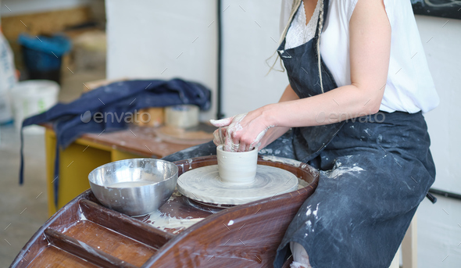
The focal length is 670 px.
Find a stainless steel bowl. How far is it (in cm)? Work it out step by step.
Position in the image: (134, 184)
Opposite edges: (91, 187), (176, 180)
Apparent size = √((176 - 91)² + (187 - 180)²) = 85 px
True size ≈ 21.0 cm
Distance from the camera = focal length · true size / apparent size = 670 · 21.0 / 85 = 165.5 cm
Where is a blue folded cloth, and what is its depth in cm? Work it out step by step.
Position in the image: (115, 108)
Opposite edges: (21, 141), (198, 83)
Apparent size = √((198 - 21)² + (141 - 83)²) = 186 px
True size ≈ 73.5 cm
Distance from the camera = focal length · true size / apparent size = 670 · 73.5 / 186 = 264.8 cm
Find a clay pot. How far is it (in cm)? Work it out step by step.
Position in the image: (237, 166)
Opposite edges: (218, 162), (255, 170)
Apparent size = √((255 - 218)² + (170 - 162)²) = 38 px
True size ≈ 9.9 cm
Distance from the camera = focal length · true size / apparent size = 670 · 9.9 / 38 = 174.6 cm
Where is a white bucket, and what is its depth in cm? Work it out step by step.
Position in the image: (33, 101)
Opposite edges: (16, 127), (47, 80)
Apparent size = √((47 - 16)² + (127 - 80)²) = 56 px
True size ≈ 32.6 cm
Distance from the camera = focal length · true size / apparent size = 670 · 32.6 / 56 = 390.0 cm
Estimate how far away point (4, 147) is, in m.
3.73
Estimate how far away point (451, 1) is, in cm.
206.9
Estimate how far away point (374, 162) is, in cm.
175.1
